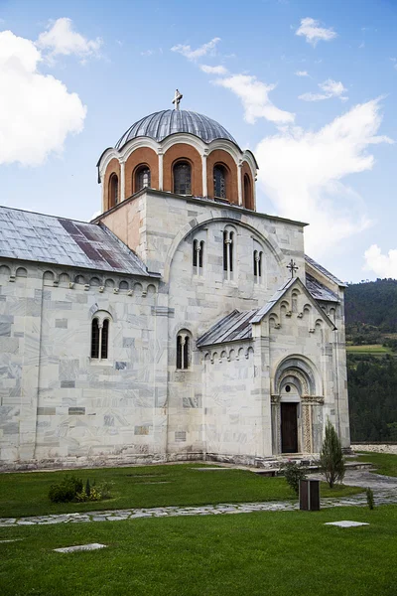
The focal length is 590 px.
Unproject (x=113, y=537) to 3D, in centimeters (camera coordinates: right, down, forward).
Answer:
(-131, 371, 913)

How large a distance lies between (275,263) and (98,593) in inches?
916

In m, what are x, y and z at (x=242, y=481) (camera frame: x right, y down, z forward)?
(1.31, 5.44, 17.52)

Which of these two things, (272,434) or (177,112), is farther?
(177,112)

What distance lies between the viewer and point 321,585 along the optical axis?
694 centimetres

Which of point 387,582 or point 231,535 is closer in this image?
point 387,582

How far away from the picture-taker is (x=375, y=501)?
13867 millimetres

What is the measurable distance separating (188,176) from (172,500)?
17.8m

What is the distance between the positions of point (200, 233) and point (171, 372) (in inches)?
254

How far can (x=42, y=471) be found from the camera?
2005cm

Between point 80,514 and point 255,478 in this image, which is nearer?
point 80,514

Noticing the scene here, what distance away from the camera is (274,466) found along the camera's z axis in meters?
20.9

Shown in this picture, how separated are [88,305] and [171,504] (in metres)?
11.0

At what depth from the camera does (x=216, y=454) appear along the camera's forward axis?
23.8 metres

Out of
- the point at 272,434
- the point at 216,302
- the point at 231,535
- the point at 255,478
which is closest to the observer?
the point at 231,535

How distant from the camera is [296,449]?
23359 millimetres

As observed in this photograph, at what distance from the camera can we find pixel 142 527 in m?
9.96

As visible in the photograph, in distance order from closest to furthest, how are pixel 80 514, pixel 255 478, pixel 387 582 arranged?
pixel 387 582 < pixel 80 514 < pixel 255 478

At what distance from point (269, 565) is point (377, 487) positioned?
10.3 metres

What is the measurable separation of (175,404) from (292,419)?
188 inches

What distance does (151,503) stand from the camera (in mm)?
13352

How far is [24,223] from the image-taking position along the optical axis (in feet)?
79.5

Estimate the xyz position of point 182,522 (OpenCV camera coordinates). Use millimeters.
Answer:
(-293, 4025, 10555)
